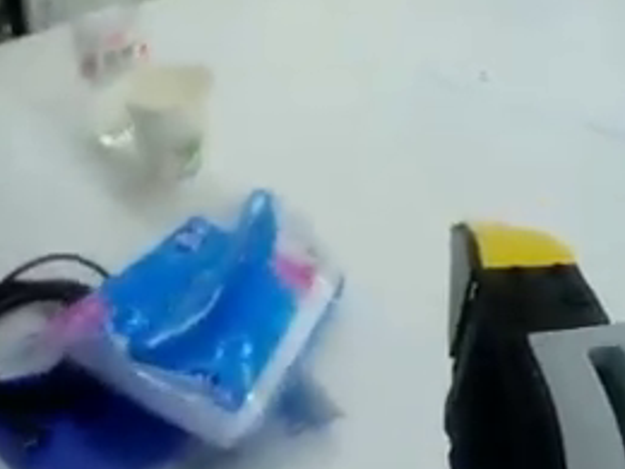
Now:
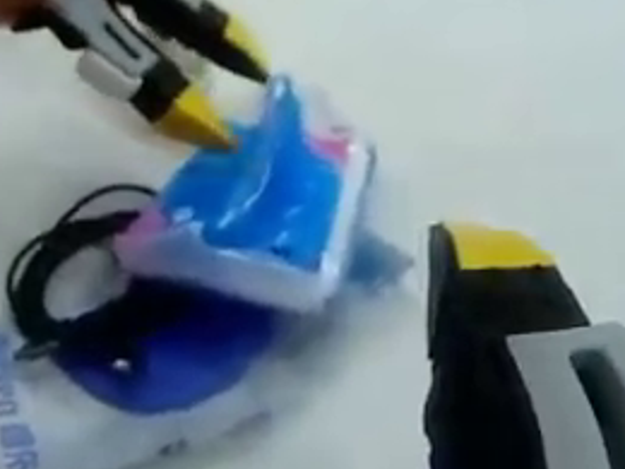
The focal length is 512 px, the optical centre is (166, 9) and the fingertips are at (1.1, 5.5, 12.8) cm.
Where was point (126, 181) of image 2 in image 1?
[84, 253]
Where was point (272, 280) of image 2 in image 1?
[188, 408]
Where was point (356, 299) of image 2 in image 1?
[275, 436]
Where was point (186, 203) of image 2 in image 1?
[130, 301]
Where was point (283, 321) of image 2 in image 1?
[192, 442]
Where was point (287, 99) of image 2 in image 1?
[264, 215]
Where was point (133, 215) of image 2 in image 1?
[81, 290]
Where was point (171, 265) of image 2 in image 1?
[96, 365]
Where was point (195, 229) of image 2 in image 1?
[121, 344]
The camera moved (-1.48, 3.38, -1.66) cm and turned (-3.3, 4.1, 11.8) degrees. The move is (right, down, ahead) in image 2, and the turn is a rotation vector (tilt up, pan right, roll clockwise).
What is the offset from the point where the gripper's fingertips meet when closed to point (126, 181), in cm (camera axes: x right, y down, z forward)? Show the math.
Match in image 1: (84, 253)
Lens distortion: too large to triangulate
Depth by eye ~ 33.7 cm
Right of the camera ~ -2.8 cm
Down from the camera ~ 11.8 cm
From the fingertips = (right, down, depth) - fingertips = (-2.8, 11.8, 33.7) - (1.1, 5.5, 12.8) = (-3.9, 6.3, 20.9) cm
Would the fingertips close on that exact spot? no
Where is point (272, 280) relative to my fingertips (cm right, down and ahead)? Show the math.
Match in image 1: (188, 408)
Lens distortion: too large to triangulate
Depth by eye ~ 18.1 cm
Right of the camera ~ 4.2 cm
Down from the camera ~ 10.8 cm
From the fingertips = (right, down, depth) - fingertips = (4.2, 10.8, 18.1) - (1.1, 5.5, 12.8) = (3.1, 5.3, 5.3) cm
Would the fingertips close on that exact spot? no
